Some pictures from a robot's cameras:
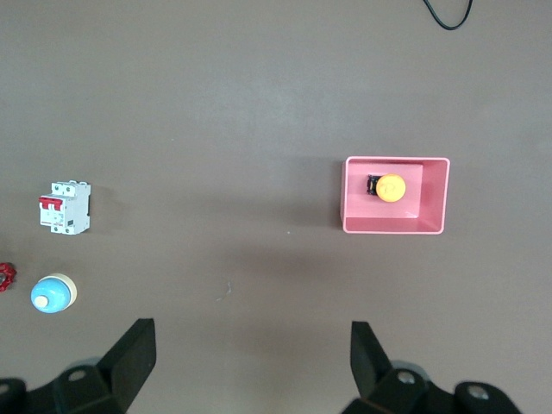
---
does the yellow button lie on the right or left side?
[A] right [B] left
[A]
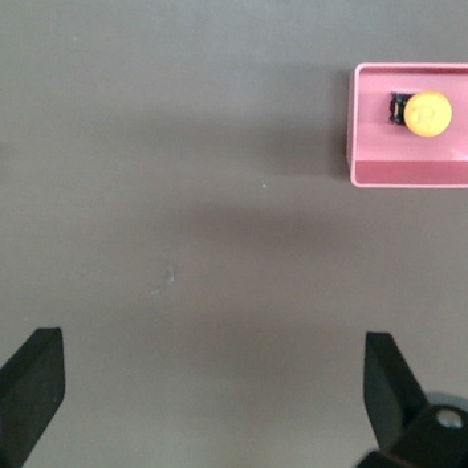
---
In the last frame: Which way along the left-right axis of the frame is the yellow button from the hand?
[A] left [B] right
[B]
